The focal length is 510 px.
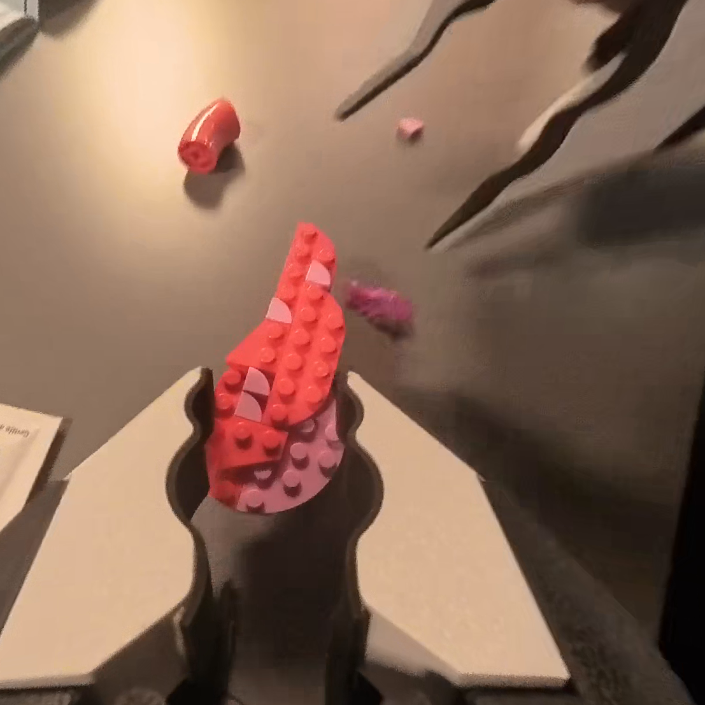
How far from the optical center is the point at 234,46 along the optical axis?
253 mm

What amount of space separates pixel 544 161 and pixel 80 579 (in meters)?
0.161

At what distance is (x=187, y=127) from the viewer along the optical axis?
225mm

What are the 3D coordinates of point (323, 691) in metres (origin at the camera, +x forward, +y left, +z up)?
(0.134, 0.009, -0.098)

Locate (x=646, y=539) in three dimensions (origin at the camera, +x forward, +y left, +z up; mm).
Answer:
(177, -94, -63)

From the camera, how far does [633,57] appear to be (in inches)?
6.68

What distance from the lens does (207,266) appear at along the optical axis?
0.639 ft

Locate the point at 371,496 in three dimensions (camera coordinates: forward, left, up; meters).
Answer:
(0.095, -0.003, -0.028)

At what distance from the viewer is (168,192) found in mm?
207

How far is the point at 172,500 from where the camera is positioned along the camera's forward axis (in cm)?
8.2

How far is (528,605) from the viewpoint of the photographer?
2.82 inches

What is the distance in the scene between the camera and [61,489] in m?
0.082

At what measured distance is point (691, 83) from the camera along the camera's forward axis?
16.3 centimetres

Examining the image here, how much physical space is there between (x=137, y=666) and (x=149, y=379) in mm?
124
